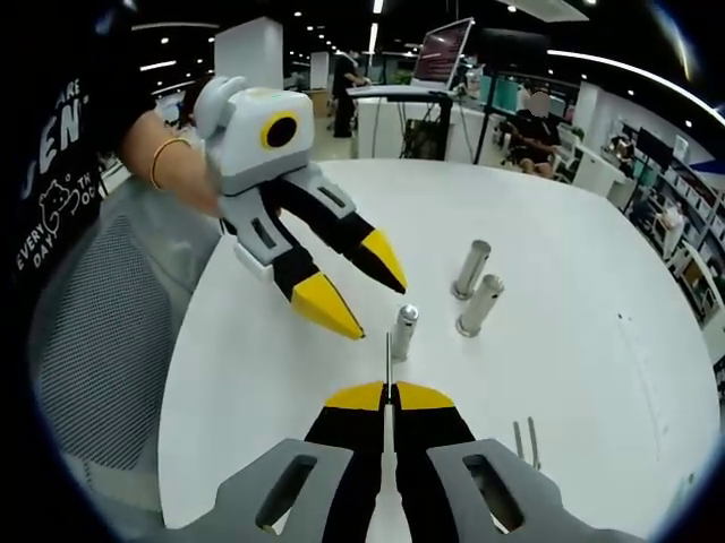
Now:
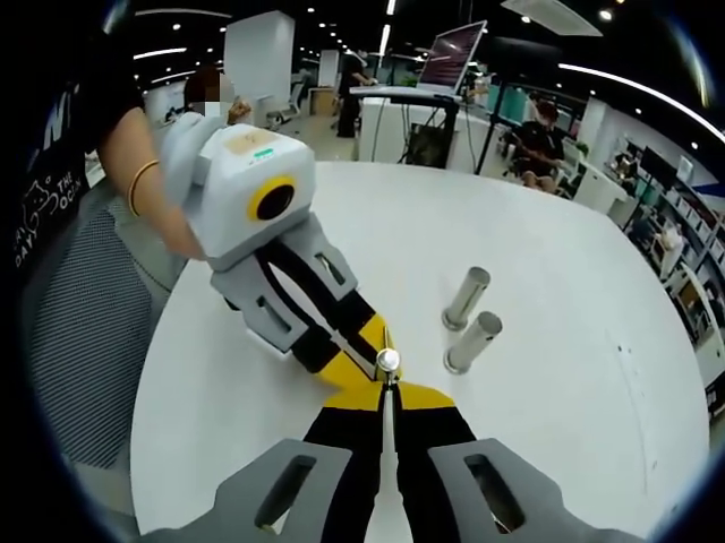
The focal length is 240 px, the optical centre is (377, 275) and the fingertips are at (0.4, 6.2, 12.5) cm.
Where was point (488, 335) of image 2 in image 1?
[494, 293]
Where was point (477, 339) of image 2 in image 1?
[484, 299]
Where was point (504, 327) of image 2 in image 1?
[507, 288]
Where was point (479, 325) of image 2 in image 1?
[485, 285]
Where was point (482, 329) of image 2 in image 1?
[487, 288]
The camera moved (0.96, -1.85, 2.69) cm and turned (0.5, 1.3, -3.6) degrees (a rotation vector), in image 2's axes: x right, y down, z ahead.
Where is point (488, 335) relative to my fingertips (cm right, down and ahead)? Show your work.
Match in image 1: (494, 293)
Lens distortion: too large to triangulate
Depth ≈ 14.0 cm
Right of the camera ≈ 7.2 cm
Down from the camera ≈ 3.9 cm
Offset = (right, down, depth) - fingertips = (7.2, 3.9, 14.0) - (0.4, 6.2, 12.5) = (6.8, -2.3, 1.5) cm
Between the fingers? no
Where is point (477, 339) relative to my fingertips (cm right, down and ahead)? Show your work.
Match in image 1: (484, 299)
Lens distortion: too large to triangulate
Depth ≈ 15.0 cm
Right of the camera ≈ 6.8 cm
Down from the camera ≈ 4.4 cm
Offset = (right, down, depth) - fingertips = (6.8, 4.4, 15.0) - (0.4, 6.2, 12.5) = (6.4, -1.8, 2.5) cm
Between the fingers? no
